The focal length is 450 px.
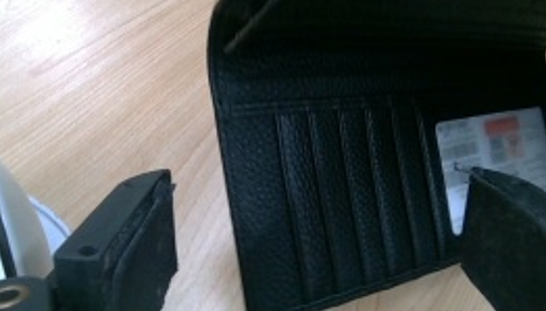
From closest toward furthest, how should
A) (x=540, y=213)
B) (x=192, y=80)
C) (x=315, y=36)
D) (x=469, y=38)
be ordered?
(x=540, y=213)
(x=315, y=36)
(x=469, y=38)
(x=192, y=80)

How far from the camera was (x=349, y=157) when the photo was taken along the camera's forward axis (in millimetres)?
167

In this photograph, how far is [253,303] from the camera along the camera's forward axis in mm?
145

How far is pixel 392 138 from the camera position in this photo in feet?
0.579

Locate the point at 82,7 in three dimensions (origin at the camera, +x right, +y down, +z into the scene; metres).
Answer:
(-0.121, -0.093, 0.288)

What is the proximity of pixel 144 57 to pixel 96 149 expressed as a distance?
0.230 ft

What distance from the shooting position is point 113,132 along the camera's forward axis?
9.16 inches

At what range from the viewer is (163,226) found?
0.313 ft

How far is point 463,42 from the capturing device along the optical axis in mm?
181

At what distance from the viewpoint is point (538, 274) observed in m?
0.077

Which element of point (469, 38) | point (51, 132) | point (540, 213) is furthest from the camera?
point (51, 132)

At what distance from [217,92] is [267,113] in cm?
1.8

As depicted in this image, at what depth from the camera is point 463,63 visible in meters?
0.197

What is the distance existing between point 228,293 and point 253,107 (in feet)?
0.277

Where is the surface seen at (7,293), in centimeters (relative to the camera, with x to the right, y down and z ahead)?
(-3.9, 2.0, 6.6)

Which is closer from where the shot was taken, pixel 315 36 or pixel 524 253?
pixel 524 253

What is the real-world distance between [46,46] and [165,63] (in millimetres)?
69

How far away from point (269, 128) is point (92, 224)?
0.278 ft

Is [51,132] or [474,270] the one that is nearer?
[474,270]

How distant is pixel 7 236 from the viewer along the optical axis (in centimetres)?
10.7

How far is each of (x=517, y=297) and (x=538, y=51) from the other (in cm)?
17.2

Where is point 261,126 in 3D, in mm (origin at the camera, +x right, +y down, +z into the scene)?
(-4, -10, 152)
